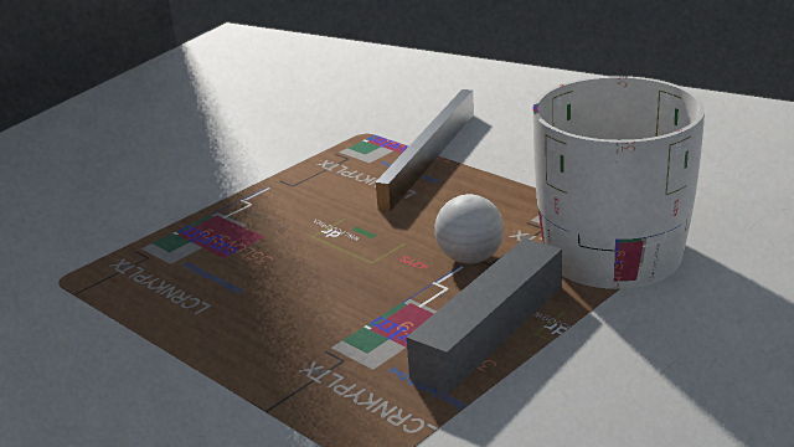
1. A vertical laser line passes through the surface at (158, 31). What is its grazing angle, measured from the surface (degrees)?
0 degrees
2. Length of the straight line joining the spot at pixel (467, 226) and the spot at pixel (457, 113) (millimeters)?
197 millimetres
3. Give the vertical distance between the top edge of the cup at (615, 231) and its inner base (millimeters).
89 millimetres
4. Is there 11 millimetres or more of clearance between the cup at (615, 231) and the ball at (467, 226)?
Yes
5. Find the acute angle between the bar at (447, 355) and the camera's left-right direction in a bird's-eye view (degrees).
54 degrees
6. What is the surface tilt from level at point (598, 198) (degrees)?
88 degrees
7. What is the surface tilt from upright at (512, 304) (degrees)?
0 degrees
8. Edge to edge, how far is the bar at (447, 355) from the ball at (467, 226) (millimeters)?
17 millimetres
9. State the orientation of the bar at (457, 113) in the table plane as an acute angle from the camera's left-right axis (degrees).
67 degrees
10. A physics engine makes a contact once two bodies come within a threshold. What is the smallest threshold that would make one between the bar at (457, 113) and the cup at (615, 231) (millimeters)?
104 millimetres
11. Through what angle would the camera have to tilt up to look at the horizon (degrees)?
29 degrees
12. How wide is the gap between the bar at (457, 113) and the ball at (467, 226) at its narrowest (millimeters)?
60 millimetres
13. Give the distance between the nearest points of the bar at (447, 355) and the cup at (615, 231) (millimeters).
6 millimetres
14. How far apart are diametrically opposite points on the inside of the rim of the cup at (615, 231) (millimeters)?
86 millimetres
